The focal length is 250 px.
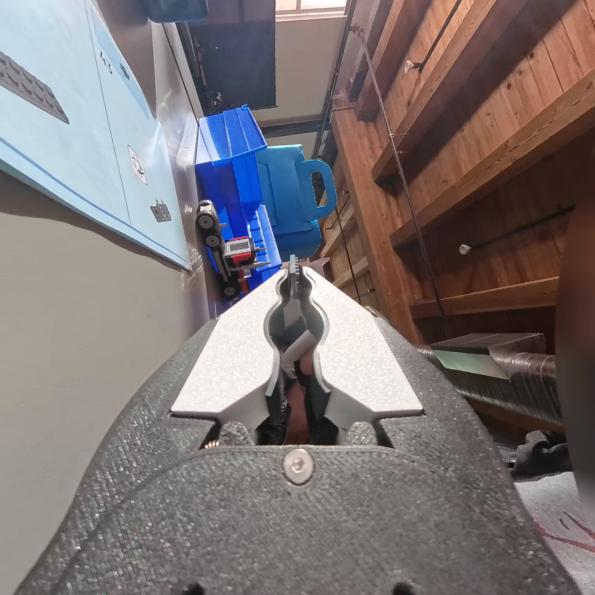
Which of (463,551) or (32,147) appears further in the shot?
(32,147)

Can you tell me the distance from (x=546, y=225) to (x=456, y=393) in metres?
3.140

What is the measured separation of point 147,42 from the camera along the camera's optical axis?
231mm

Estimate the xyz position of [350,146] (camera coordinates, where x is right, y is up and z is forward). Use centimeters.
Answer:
(93.2, 268.7, 443.1)

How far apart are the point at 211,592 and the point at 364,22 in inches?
207.06

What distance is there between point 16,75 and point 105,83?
7.5 centimetres

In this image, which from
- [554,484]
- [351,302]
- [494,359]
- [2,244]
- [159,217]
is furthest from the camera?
[494,359]

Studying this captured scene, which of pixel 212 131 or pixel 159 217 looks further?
pixel 212 131

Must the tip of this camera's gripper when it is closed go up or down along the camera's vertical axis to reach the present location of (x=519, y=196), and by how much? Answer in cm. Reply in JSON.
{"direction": "up", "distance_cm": 95.6}

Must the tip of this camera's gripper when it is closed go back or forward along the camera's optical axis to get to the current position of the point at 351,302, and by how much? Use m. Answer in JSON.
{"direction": "back", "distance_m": 0.048}

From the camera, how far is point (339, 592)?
3.7 centimetres

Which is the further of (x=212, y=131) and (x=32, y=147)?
(x=212, y=131)

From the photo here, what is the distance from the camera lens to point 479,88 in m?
2.553

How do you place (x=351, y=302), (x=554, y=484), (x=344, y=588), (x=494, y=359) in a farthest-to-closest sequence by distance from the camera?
(x=494, y=359)
(x=554, y=484)
(x=351, y=302)
(x=344, y=588)

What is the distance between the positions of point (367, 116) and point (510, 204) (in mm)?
3154

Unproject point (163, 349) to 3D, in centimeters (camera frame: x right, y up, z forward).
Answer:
(-6.9, -2.7, 12.8)

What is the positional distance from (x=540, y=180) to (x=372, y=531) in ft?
10.590

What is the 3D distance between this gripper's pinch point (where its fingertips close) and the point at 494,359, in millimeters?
2251

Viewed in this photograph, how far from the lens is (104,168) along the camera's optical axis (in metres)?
0.106

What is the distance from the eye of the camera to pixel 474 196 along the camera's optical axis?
268.0 cm

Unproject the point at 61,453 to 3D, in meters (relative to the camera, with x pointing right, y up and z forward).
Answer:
(-0.058, -0.038, 0.061)

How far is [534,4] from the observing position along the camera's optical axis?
199.7cm

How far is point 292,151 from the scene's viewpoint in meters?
0.755

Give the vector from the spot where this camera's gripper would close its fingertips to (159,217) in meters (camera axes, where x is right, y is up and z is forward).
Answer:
(-0.088, 0.035, 0.006)

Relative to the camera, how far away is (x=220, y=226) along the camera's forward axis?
29.8 cm

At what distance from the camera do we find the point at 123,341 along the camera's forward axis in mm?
96

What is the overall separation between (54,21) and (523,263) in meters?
3.365
